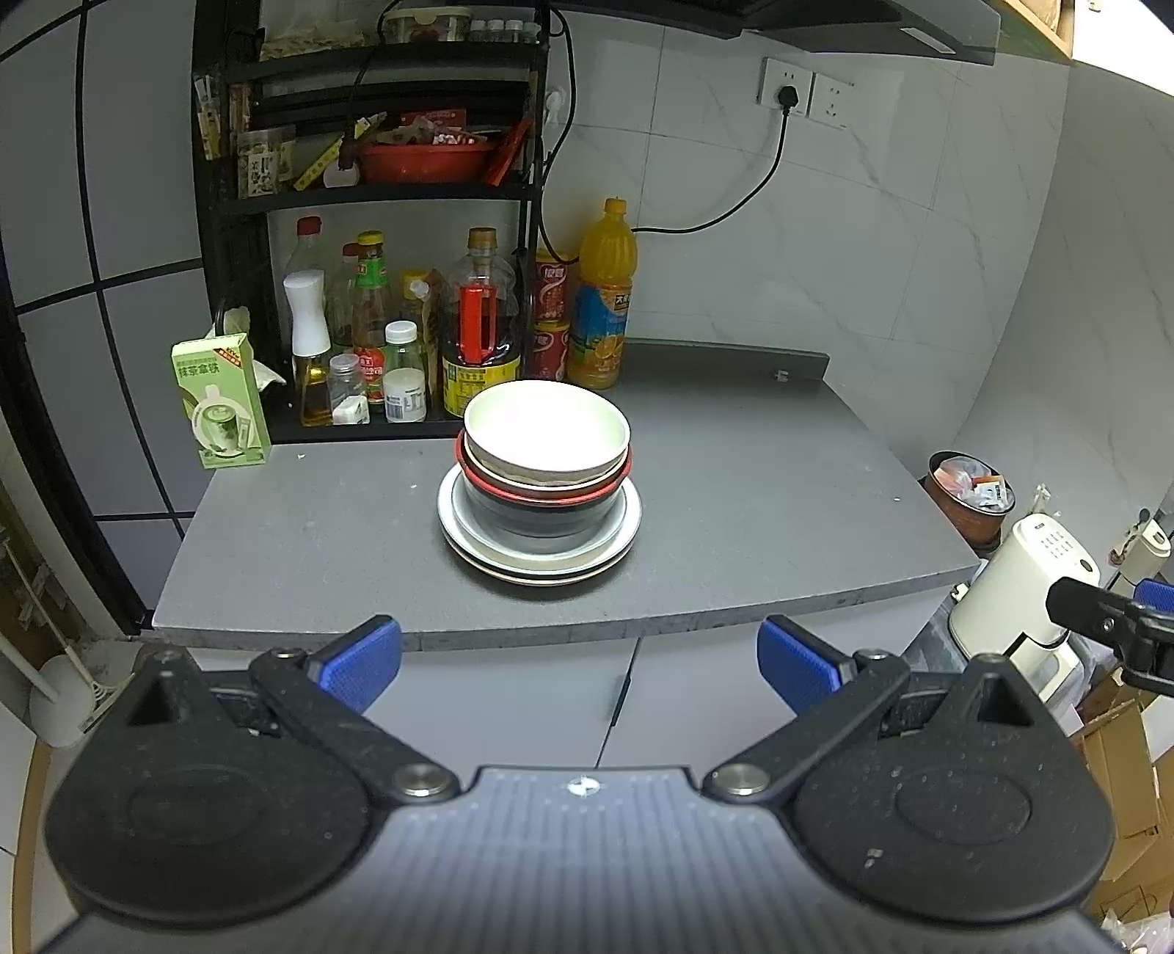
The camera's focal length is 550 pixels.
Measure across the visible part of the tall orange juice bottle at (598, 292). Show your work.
Actual span ≈ 7.2 cm
Edge pixels: (579, 290), (630, 296)
Span in pixels = √((630 − 579)² + (296 − 290)²) = 51 px
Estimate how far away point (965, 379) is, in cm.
105.5
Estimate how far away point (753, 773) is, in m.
0.061
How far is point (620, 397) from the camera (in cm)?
80.8
